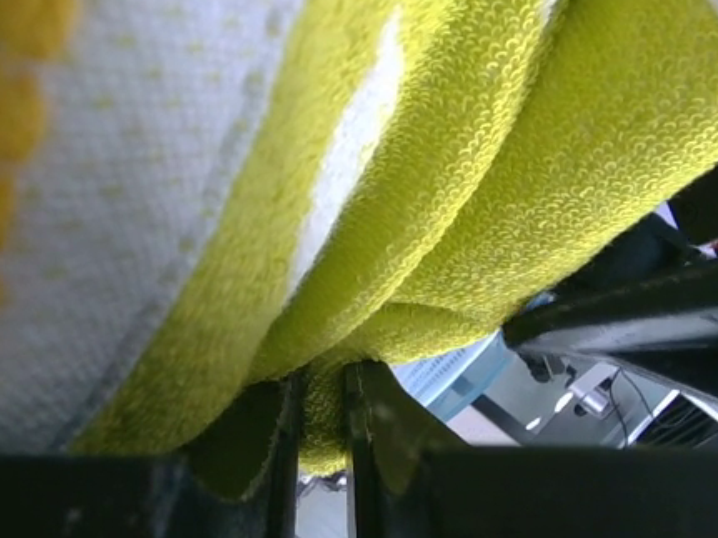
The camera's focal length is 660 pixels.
Given pixel (558,202) and pixel (212,415), the farther one from the lens is pixel (558,202).
Seen from the camera, pixel (152,295) lies at a depth of 0.070 m.
The depth of pixel (620,97) minus the depth of pixel (209,209) comes out to 0.033 m.
The estimated distance from pixel (152,295) to pixel (212,415) is 0.030 m.
The distance between the lens and pixel (324,127) is 0.079 m.
